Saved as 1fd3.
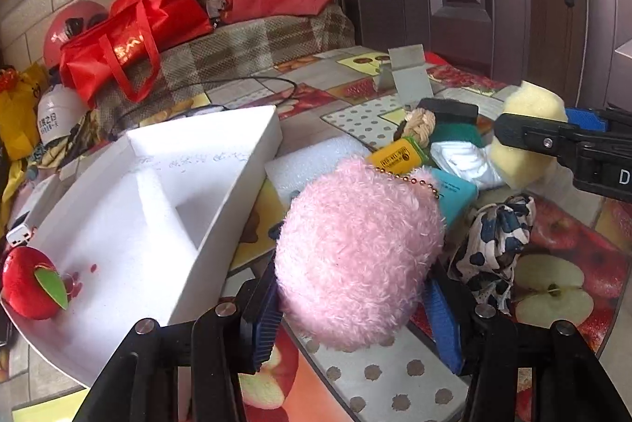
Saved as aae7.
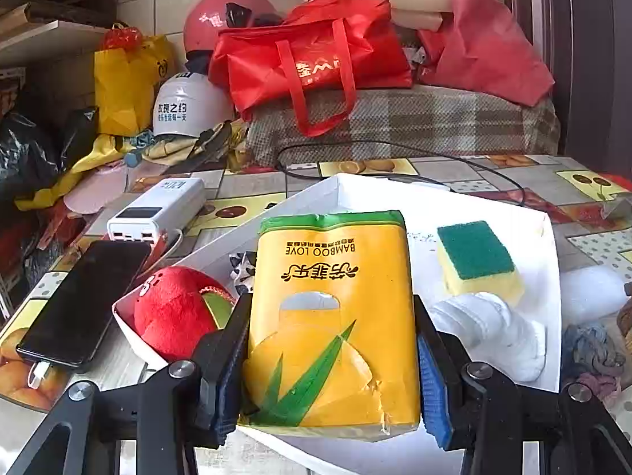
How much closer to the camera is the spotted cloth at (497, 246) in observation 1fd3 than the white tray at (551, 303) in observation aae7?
80 millimeters

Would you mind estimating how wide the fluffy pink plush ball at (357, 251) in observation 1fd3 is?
53 millimeters

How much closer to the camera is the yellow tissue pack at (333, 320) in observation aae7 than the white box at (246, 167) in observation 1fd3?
115 millimeters

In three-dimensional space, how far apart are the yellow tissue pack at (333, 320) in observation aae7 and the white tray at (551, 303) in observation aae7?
187 millimeters

